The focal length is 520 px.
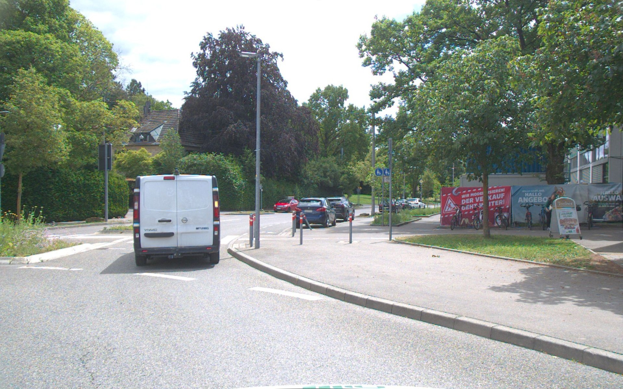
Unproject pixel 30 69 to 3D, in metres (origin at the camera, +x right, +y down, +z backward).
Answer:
(-14.35, -5.82, -26.29)

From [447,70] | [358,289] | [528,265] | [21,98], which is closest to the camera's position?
[358,289]

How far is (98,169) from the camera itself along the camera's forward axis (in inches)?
1440

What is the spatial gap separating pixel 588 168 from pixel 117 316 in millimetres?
45574

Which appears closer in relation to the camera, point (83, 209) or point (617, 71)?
point (617, 71)

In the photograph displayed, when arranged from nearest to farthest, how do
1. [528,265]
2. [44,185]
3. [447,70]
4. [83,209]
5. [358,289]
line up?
[358,289] < [528,265] < [447,70] < [44,185] < [83,209]

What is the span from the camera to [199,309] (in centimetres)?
707

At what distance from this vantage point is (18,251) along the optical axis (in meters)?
12.8

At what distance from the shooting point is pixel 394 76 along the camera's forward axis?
98.5ft

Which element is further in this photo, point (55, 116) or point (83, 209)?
point (83, 209)

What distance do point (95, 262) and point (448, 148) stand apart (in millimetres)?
11232

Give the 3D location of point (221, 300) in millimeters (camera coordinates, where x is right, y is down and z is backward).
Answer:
(-1398, 1540, -7735)

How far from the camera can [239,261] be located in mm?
12410

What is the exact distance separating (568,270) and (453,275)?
2117 millimetres

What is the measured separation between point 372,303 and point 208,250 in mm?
4791

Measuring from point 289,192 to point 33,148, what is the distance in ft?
137

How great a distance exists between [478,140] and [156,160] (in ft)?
148

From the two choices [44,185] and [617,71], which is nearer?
[617,71]

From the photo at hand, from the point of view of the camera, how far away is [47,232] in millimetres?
13913

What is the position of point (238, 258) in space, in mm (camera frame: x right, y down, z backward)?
(-1925, 1595, -12975)

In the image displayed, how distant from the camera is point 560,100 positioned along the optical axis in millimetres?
9948

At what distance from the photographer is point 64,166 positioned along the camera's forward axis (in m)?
29.9

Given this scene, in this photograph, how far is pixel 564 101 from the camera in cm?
917
